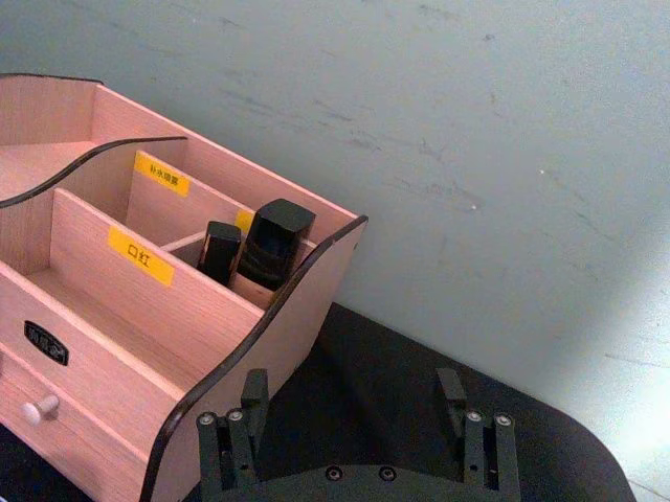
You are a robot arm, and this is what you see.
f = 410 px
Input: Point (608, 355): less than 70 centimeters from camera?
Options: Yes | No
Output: Yes
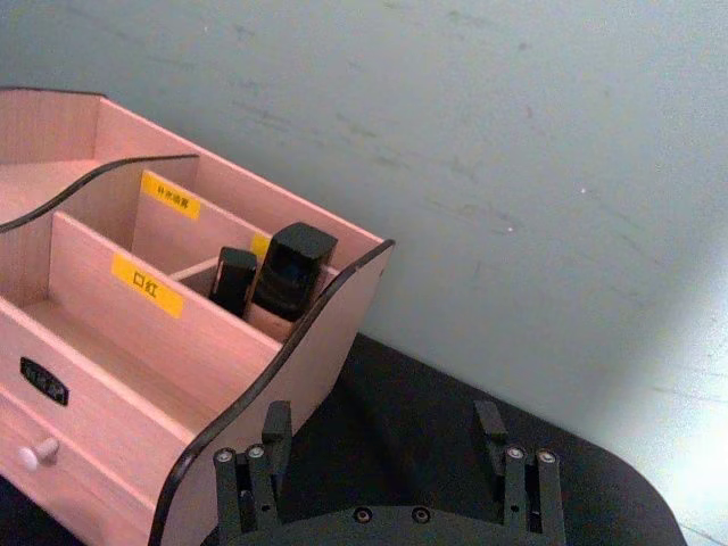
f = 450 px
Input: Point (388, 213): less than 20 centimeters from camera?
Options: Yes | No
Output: No
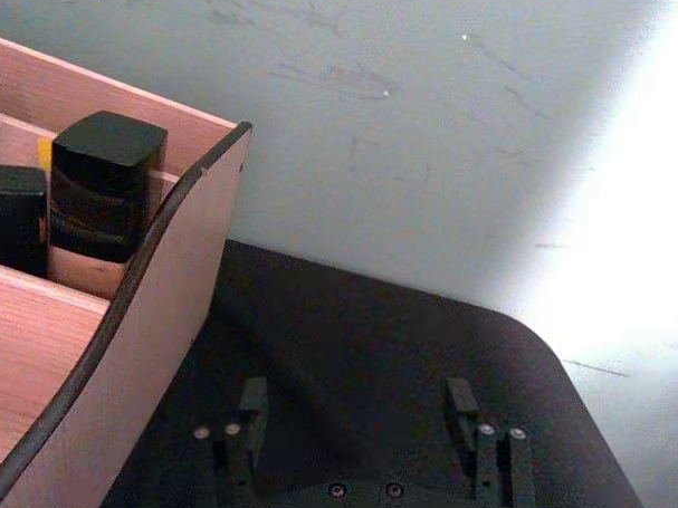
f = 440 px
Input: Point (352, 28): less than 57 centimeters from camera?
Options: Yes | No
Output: Yes
